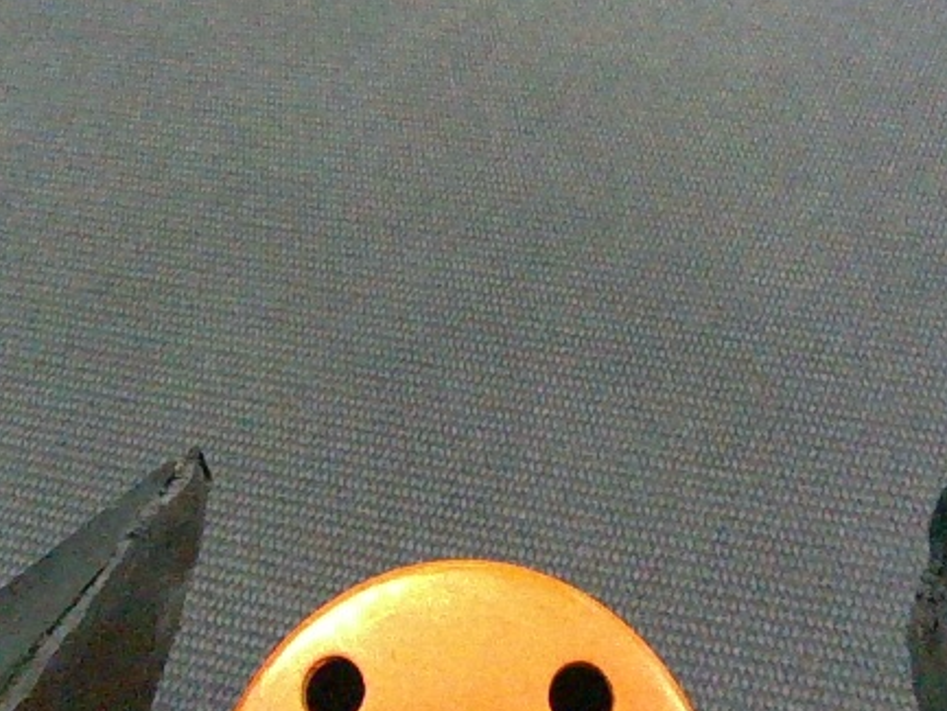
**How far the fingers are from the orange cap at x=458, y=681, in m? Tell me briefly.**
The orange cap at x=458, y=681 is 0.027 m away.

